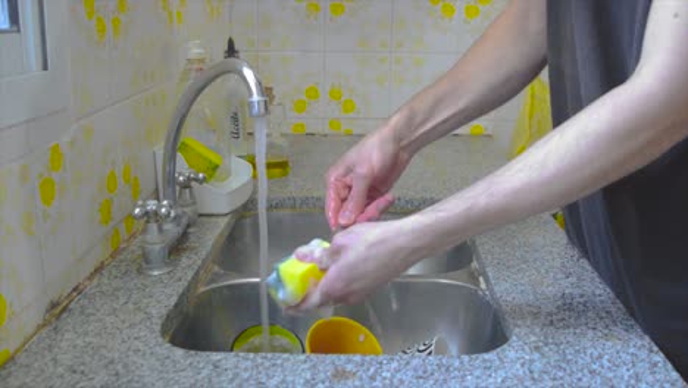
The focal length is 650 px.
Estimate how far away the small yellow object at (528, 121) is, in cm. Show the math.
Opposite edges: (539, 76), (514, 157)
Physical span ≈ 20.4 cm
Span in pixels = √((539 - 514)² + (157 - 76)²) = 85 px
Distance = focal length × physical span / span in pixels = 650 × 20.4 / 85 = 156.0 cm
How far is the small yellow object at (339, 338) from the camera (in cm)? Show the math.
Opposite edges: (305, 342), (380, 344)
Physical span ≈ 10.1 cm
Span in pixels = √((380 - 305)² + (344 - 342)²) = 75 px
Distance = focal length × physical span / span in pixels = 650 × 10.1 / 75 = 87.5 cm
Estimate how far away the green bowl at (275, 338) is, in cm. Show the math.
Opposite edges: (232, 343), (302, 344)
Physical span ≈ 10.5 cm
Span in pixels = √((302 - 232)² + (344 - 343)²) = 70 px
Distance = focal length × physical span / span in pixels = 650 × 10.5 / 70 = 97.5 cm
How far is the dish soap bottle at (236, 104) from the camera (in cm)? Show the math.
Opposite edges: (232, 38), (243, 157)
Physical span ≈ 24.2 cm
Span in pixels = √((243 - 232)² + (157 - 38)²) = 120 px
Distance = focal length × physical span / span in pixels = 650 × 24.2 / 120 = 131.1 cm
